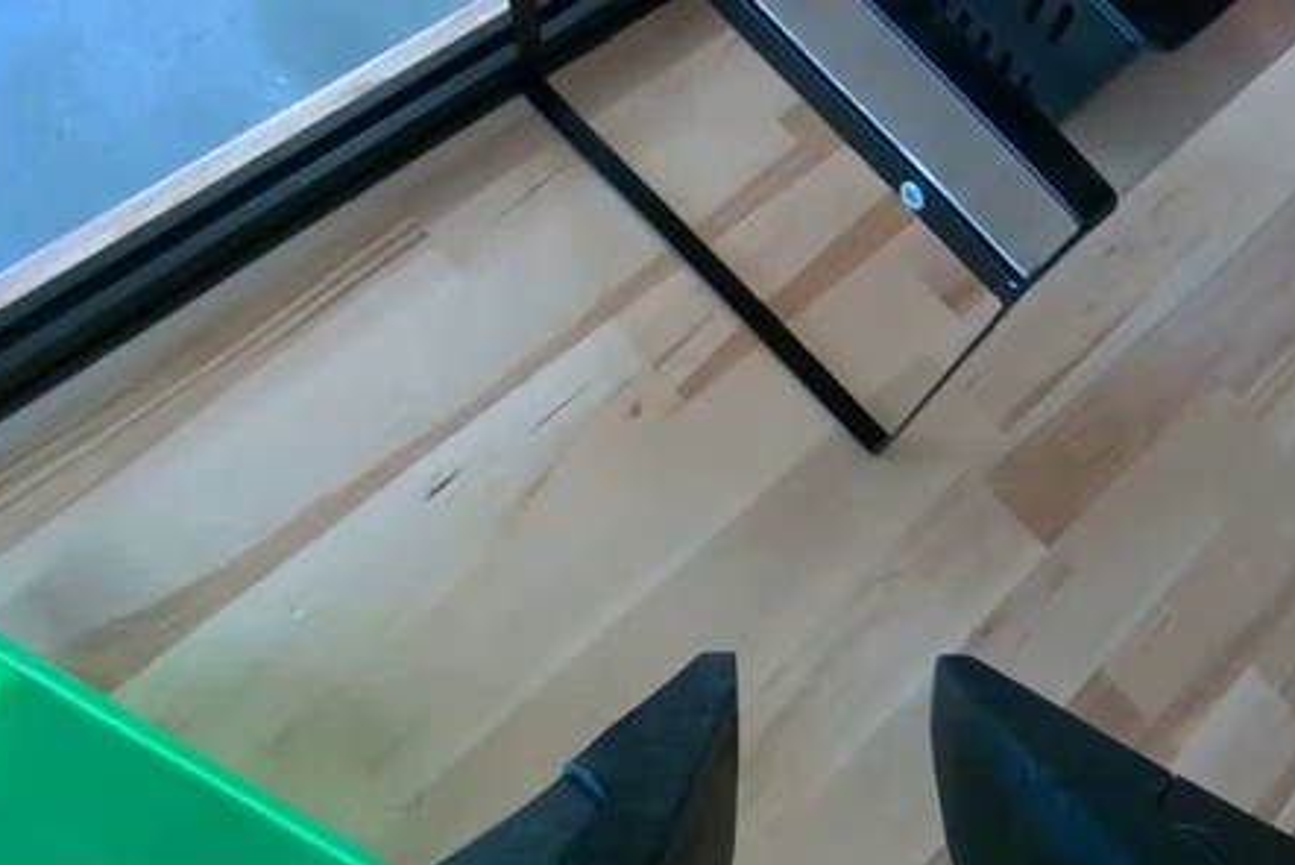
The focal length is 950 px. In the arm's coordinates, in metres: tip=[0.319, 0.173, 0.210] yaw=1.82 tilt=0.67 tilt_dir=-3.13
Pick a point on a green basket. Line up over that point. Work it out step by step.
Green basket: at (1, 781)
Going straight down, the gripper lands at: (675, 788)
Gap right in the image ~ -0.203 m
Gap up in the image ~ -0.001 m
Image right, in the arm's axes = (cos(yaw), sin(yaw)) = (cos(1.82), sin(1.82)) = (-0.247, 0.969)
Image up, in the arm's axes = (-sin(yaw), cos(yaw)) = (-0.969, -0.247)
Move = gap right * image right + gap up * image up = -0.203 * (-0.247, 0.969) + (-0.001) * (-0.969, -0.247) = (0.051, -0.196) m
Target = tip + move = (0.319, 0.173) + (0.051, -0.196) = (0.370, -0.023) m
Length of the move = sqrt(0.051**2 + (-0.196)**2) = 0.203 m
Lined up before moving (within 0.02 m)? 0.203 >= 0.02, so no
